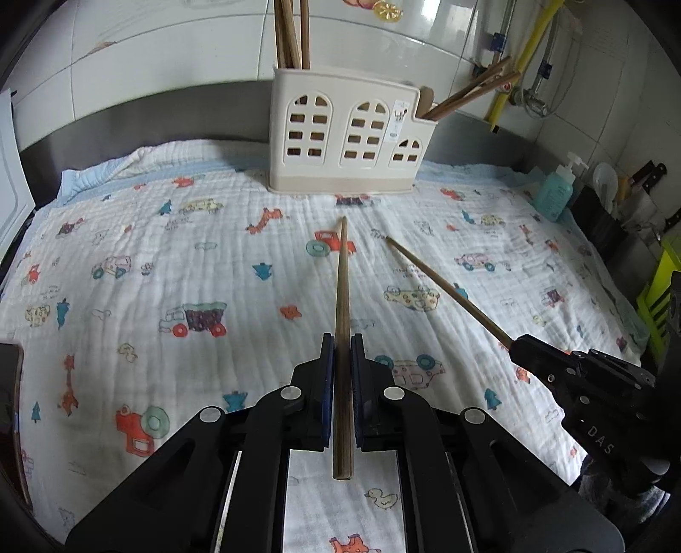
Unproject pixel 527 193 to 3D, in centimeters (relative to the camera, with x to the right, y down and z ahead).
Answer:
(43.1, -19.1, 48.0)

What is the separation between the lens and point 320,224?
257mm

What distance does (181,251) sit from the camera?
201 millimetres

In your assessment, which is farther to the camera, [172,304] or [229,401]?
[172,304]

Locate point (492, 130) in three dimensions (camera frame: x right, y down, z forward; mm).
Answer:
(307, -299, 417)

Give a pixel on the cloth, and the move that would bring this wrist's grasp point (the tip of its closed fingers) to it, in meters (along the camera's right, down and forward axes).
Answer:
(149, 264), offset (-0.170, -0.044, 0.054)

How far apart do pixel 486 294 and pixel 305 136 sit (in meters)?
0.242

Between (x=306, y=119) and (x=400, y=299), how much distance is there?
7.53 inches

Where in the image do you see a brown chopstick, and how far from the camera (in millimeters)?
[341,298], 155 millimeters

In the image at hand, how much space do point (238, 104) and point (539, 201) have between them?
1.920 ft

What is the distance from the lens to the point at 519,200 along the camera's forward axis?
16.98 inches

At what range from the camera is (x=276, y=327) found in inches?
6.90

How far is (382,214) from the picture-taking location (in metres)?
0.282

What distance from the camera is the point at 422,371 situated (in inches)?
6.73

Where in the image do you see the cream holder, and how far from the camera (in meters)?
(349, 141), 0.251 meters

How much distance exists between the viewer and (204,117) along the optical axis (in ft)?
0.929

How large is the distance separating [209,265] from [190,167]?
191 millimetres

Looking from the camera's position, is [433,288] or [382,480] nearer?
[382,480]

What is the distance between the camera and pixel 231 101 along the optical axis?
281 millimetres
